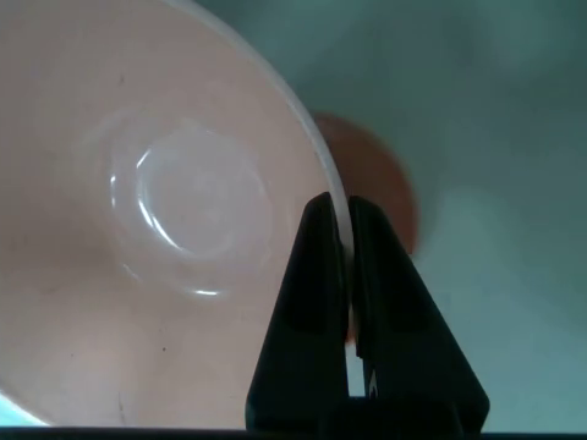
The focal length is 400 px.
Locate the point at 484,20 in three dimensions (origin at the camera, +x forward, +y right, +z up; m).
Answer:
(0.322, 0.160, 0.167)

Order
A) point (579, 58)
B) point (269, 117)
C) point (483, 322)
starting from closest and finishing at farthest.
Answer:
1. point (269, 117)
2. point (483, 322)
3. point (579, 58)

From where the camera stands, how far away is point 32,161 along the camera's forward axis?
0.547 feet

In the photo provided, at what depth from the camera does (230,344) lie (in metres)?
0.170

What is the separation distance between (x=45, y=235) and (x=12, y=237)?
0.012m

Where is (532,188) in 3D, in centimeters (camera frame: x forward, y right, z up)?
(23.4, 14.5, 1.9)

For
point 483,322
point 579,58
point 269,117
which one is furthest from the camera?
point 579,58

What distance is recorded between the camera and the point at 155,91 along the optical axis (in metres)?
0.155

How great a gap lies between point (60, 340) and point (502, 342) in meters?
0.204

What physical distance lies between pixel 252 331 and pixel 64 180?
0.103m

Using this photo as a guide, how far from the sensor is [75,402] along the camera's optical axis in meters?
0.163

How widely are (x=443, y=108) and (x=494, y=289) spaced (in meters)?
0.139

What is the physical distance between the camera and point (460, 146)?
0.262 metres

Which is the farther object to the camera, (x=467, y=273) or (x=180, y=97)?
(x=467, y=273)

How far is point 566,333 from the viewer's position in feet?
0.617

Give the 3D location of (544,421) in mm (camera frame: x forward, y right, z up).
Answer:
(172, 113, -90)

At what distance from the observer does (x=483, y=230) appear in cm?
22.6

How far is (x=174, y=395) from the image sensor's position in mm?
165

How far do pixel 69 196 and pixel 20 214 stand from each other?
0.77 inches

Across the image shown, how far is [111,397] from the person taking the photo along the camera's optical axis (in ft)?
0.544

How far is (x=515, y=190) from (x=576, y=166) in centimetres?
4.1

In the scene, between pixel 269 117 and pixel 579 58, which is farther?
pixel 579 58

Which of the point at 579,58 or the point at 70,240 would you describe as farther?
the point at 579,58
